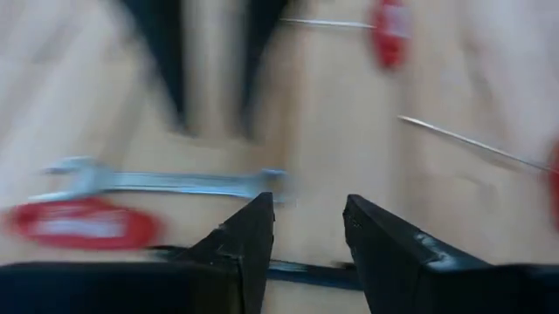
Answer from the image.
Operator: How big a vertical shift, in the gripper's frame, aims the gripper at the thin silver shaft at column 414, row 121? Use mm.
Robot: Up by 9 millimeters
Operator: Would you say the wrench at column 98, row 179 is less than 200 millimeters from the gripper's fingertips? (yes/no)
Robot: Yes
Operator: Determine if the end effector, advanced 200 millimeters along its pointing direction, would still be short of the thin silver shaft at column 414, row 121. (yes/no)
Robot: No
